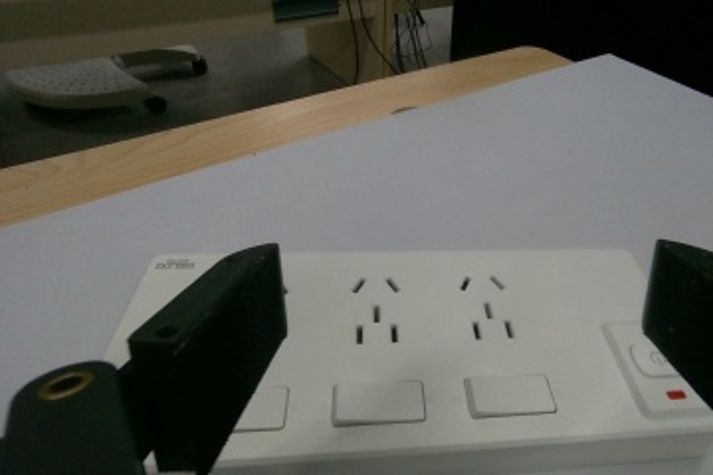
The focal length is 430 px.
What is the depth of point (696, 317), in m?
0.081
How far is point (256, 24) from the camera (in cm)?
121.1
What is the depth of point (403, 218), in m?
0.241
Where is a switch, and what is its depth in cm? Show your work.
Location: (387, 400)
Endpoints: (333, 405), (422, 402)
Size in pixels = √((422 − 333)² + (405 − 402)²) = 89 px
Actual size ≈ 2.8 cm
Depth = focal length × actual size ÷ size in pixels = 430 × 2.8 ÷ 89 = 13.5 cm
